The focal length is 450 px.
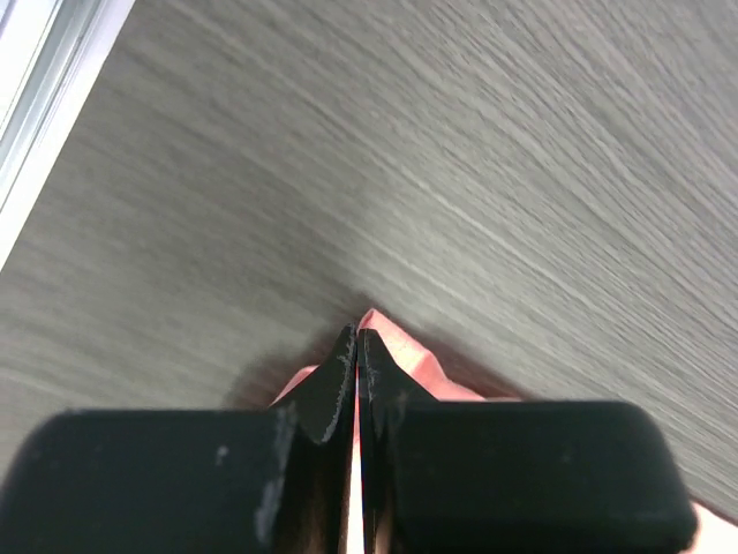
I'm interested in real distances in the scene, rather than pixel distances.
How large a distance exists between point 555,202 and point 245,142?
10.5 centimetres

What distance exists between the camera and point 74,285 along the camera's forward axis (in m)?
0.136

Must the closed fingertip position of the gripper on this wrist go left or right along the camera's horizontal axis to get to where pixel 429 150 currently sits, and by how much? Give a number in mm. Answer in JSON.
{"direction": "right", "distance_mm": 22}

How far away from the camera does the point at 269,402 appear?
0.166 metres

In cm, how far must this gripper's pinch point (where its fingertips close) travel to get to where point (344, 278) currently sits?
2.0

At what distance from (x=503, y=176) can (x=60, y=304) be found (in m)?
0.145

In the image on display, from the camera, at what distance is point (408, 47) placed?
5.06 inches

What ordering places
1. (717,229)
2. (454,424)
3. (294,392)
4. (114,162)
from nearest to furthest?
(454,424) < (294,392) < (114,162) < (717,229)

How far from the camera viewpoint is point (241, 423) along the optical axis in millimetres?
33

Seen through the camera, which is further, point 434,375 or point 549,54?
point 434,375

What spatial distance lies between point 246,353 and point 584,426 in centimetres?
13.7

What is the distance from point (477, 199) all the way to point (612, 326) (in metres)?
0.085

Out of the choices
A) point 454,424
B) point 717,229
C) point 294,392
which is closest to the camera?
point 454,424

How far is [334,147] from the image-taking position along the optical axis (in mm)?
135

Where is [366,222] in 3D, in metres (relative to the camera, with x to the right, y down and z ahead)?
(-0.001, -0.018, 0.146)

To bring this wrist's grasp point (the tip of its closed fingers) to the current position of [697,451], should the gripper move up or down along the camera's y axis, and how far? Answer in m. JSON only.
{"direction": "down", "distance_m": 0.070}

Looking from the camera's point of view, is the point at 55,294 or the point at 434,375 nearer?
the point at 55,294

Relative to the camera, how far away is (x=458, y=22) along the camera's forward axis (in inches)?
5.05

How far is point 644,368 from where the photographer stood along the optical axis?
0.198 m

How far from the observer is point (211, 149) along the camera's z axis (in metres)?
0.129

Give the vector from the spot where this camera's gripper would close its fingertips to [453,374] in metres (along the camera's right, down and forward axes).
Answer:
(0.036, 0.019, 0.029)

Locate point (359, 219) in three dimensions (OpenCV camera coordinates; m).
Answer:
(-0.003, -0.019, 0.145)

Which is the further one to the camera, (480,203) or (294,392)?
(480,203)

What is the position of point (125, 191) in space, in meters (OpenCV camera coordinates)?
(-0.070, -0.025, 0.129)

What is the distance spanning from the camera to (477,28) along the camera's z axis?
0.426 ft

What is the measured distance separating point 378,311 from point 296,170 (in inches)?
2.20

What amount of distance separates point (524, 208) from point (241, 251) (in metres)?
0.095
